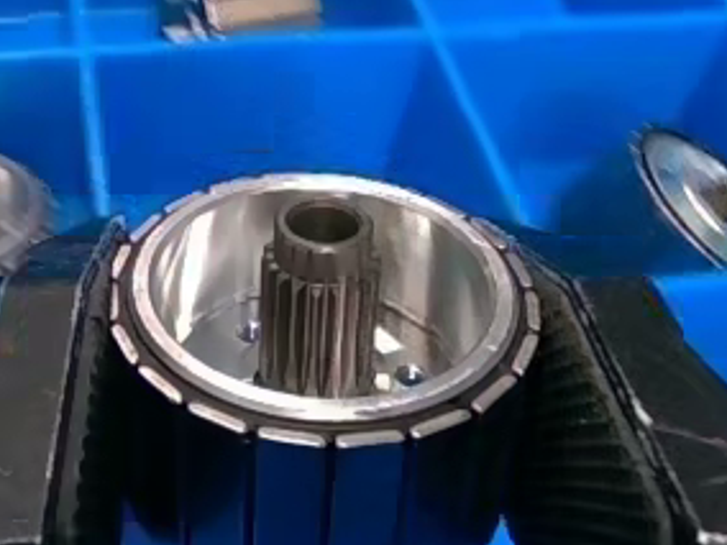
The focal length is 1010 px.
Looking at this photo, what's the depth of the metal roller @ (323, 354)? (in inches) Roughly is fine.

3in

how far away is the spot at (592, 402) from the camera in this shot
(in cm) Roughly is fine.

7cm

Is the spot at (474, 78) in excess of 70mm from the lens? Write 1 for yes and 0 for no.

1

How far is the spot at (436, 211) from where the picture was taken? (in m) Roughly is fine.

0.09m

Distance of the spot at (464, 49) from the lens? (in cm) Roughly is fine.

16cm

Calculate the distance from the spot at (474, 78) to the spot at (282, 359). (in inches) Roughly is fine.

4in

